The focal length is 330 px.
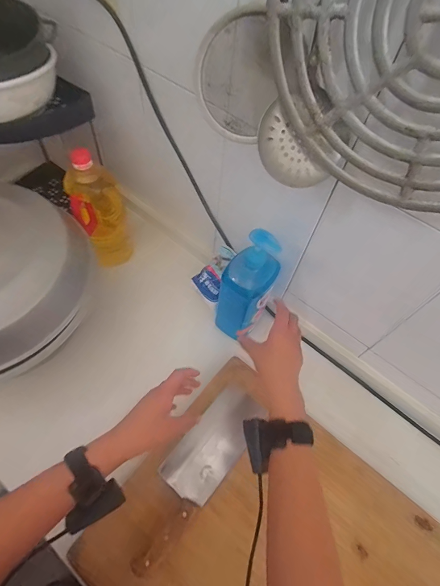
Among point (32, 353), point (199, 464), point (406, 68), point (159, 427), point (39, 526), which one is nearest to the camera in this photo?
point (406, 68)

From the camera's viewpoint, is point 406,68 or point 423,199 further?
point 423,199

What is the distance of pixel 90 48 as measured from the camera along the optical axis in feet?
2.25

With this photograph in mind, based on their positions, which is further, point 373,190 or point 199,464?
point 199,464

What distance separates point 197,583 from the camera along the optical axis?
0.51 m

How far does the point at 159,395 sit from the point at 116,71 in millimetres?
692

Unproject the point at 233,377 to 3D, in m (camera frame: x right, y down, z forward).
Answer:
(0.027, 0.171, 0.669)

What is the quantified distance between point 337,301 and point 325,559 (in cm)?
41.3

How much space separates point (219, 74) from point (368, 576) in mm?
791

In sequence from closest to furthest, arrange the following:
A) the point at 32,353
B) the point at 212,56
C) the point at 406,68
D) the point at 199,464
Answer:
the point at 406,68 → the point at 212,56 → the point at 32,353 → the point at 199,464

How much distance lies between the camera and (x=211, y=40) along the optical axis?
38.5cm

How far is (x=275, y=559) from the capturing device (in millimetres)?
350

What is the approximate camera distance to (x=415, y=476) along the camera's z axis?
0.86m

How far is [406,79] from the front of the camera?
31.9cm

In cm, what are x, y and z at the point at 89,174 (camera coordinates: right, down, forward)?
(-24.8, -22.6, 63.2)

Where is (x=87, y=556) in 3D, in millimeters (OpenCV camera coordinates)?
(-213, 424, 533)

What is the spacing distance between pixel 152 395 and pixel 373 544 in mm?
458

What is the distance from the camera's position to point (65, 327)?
542 mm

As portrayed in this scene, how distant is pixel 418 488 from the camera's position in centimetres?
85.0

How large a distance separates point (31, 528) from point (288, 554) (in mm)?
271

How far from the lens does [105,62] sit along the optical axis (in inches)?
27.87

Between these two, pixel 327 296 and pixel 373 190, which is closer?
pixel 373 190

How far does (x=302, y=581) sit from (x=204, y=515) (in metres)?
0.27
